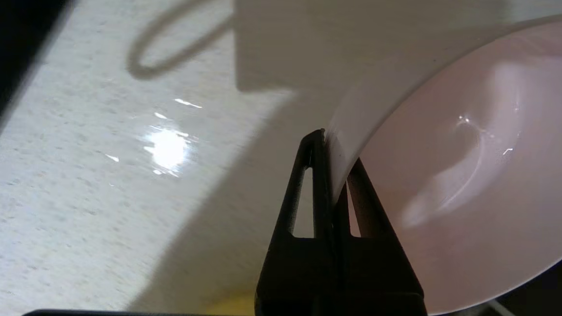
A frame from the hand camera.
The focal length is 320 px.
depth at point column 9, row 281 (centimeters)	24.1
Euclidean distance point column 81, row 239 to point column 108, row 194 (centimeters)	4.4
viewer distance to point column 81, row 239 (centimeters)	24.1
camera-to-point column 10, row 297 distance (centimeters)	24.5
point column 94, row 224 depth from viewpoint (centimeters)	23.9
